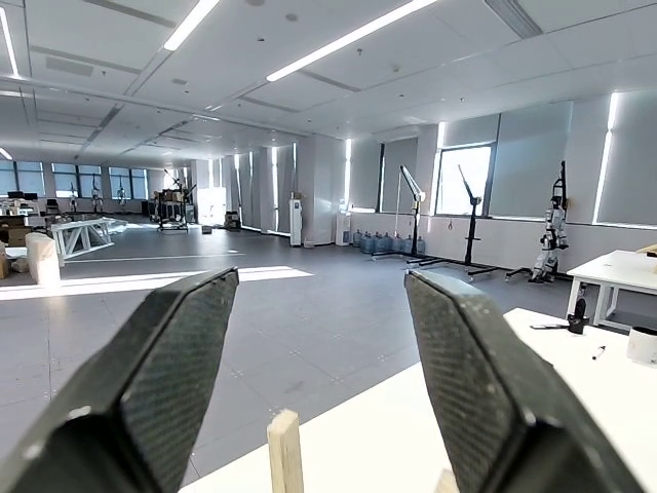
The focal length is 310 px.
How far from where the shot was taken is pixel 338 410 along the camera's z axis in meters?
0.660

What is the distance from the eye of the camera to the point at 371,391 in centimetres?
72.8

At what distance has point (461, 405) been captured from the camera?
6.5 cm

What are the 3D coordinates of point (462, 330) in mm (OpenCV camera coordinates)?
(28, 14, 64)

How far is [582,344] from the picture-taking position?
1034 mm

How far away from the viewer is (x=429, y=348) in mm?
81

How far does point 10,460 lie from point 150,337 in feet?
0.080

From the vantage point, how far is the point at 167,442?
0.203ft

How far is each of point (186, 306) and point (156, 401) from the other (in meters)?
0.020

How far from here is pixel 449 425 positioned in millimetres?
70

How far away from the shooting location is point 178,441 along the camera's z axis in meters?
0.065

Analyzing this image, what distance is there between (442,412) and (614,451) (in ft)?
0.112

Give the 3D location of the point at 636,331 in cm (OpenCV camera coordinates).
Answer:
(92.3, 20.5, 92.3)

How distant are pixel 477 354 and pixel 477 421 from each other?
0.013 meters

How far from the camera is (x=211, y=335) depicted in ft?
0.272

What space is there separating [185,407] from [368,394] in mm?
712

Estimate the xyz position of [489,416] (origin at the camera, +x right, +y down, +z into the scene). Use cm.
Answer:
(2.9, 2.7, 5.6)

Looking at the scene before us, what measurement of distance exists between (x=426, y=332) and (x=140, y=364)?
66 millimetres
